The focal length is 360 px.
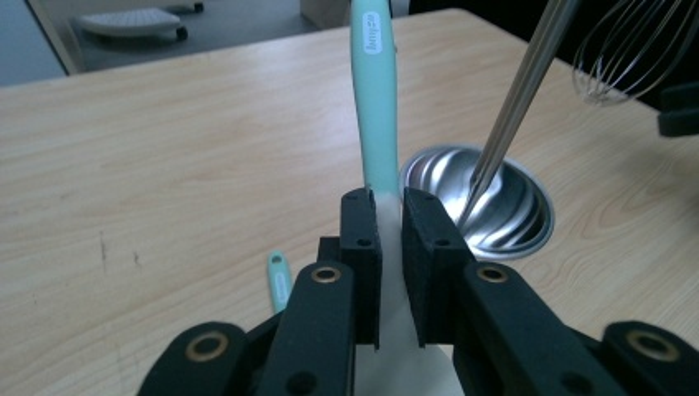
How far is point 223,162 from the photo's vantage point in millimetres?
346

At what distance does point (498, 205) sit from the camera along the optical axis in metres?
0.328

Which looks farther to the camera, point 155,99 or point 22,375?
point 155,99

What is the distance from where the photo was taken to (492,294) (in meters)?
0.065

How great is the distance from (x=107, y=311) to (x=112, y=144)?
0.184 meters

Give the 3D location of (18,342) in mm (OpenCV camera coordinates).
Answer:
(-208, 90, 223)

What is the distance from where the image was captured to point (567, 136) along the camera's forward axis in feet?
1.393

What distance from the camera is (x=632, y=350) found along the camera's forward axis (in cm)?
5.3

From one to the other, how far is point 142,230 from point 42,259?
0.223 ft

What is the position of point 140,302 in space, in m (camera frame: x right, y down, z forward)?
(-0.145, 0.072, 0.246)

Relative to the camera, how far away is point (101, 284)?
252 mm

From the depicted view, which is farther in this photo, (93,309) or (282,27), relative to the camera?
(282,27)

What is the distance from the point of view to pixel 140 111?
38.9 cm

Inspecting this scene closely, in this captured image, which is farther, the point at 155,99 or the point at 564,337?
the point at 155,99

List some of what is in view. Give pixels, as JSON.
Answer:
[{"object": "wooden-handled whisk", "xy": [627, 50]}, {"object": "teal-handled utensil", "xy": [375, 91]}]

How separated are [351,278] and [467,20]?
0.700 metres

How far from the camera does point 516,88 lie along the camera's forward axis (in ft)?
0.831

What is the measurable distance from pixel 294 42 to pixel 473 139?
0.305 meters
